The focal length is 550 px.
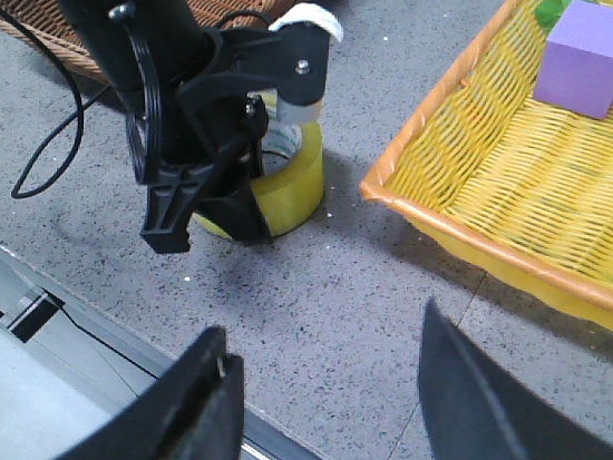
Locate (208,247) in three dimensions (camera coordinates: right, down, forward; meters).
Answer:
(-0.071, 0.013, 0.402)

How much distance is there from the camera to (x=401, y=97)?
1.595 ft

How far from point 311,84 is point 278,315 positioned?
15.6 centimetres

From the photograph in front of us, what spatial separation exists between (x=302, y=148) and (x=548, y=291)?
0.182 meters

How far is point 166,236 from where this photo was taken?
295mm

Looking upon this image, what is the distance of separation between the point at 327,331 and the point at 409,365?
0.056m

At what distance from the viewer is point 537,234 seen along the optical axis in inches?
14.74

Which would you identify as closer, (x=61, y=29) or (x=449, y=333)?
(x=449, y=333)

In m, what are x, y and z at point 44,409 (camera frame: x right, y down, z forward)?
(-0.544, 0.372, 1.173)

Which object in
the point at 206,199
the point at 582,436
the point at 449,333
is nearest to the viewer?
the point at 582,436

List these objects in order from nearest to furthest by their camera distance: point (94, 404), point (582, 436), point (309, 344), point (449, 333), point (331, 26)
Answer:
1. point (582, 436)
2. point (449, 333)
3. point (331, 26)
4. point (309, 344)
5. point (94, 404)

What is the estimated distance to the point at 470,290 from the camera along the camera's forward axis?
36.5 centimetres

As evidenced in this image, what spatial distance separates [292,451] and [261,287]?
0.106m

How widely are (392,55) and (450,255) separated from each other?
0.235 m

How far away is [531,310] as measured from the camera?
0.353 m

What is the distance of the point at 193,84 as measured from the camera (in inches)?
10.90

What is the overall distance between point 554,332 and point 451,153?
0.138 metres

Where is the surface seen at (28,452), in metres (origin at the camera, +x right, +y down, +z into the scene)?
(-0.551, 0.441, 1.123)

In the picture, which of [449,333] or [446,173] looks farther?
[446,173]

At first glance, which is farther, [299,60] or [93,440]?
[299,60]

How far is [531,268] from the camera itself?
0.939 feet

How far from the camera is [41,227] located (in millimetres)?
426

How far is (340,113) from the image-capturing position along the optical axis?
480mm
